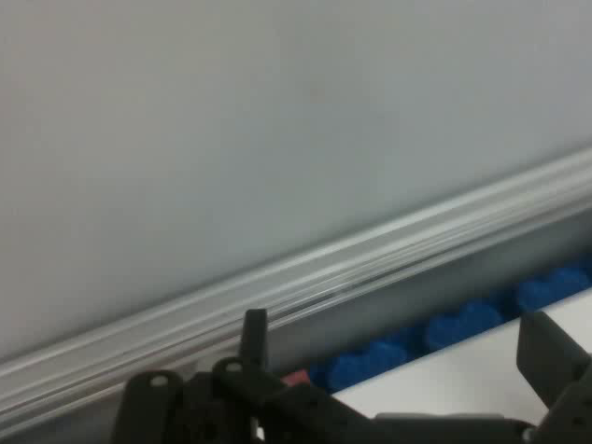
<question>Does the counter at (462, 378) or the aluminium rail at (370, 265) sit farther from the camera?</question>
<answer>the aluminium rail</answer>
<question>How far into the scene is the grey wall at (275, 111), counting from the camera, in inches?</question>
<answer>21.2 in</answer>
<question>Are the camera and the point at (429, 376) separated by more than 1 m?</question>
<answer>no</answer>
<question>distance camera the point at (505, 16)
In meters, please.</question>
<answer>0.552 m</answer>
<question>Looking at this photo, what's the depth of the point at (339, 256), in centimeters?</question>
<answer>64.9 cm</answer>
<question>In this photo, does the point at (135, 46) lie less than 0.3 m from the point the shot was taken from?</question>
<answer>no</answer>
